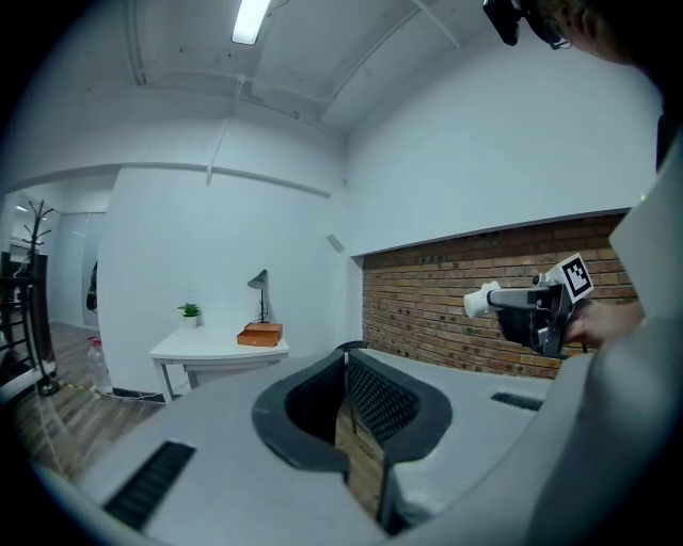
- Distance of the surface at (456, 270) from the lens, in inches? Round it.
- around 37 inches
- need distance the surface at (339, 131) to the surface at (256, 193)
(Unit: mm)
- around 1480 millimetres
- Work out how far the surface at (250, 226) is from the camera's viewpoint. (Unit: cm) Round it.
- around 134 centimetres
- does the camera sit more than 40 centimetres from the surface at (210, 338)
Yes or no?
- yes
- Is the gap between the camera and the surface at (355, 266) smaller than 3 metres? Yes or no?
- yes
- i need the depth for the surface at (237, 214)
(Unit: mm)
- around 1272 millimetres
